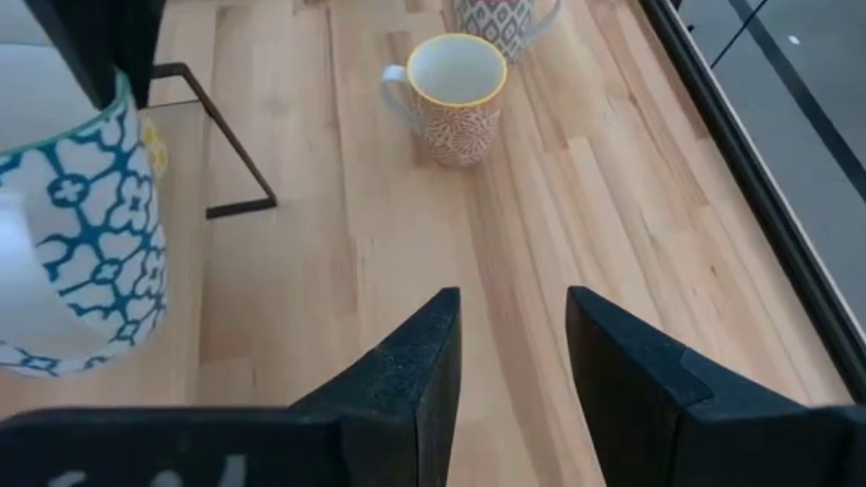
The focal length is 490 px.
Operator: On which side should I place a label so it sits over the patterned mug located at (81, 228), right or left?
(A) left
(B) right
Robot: A
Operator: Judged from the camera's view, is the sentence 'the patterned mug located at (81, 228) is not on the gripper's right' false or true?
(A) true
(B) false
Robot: A
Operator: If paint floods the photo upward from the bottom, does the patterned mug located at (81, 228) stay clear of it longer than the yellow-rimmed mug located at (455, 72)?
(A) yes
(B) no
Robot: B
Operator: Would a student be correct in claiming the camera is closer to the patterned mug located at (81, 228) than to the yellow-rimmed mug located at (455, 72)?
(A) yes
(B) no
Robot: A
